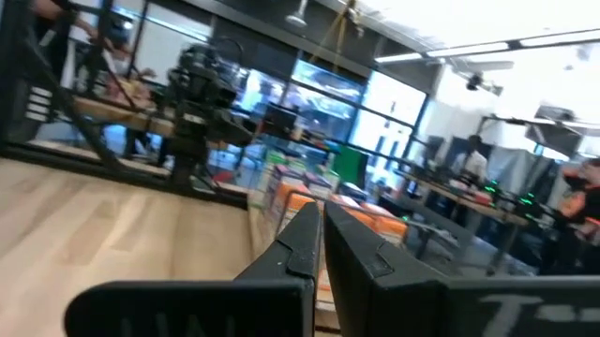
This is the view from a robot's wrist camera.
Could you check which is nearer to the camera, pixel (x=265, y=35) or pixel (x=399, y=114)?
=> Weighing pixel (x=265, y=35) against pixel (x=399, y=114) for camera distance, the nearer is pixel (x=265, y=35).
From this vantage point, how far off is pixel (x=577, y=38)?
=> Pixel (x=577, y=38) has a depth from the camera of 3.17 metres.
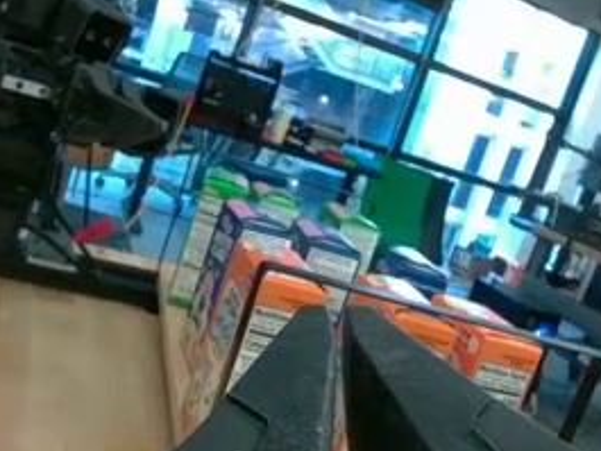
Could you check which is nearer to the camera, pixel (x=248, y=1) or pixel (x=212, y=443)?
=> Weighing pixel (x=248, y=1) against pixel (x=212, y=443) for camera distance, the nearer is pixel (x=212, y=443).
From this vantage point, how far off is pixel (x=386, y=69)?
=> Pixel (x=386, y=69) has a depth from the camera of 4.59 metres.
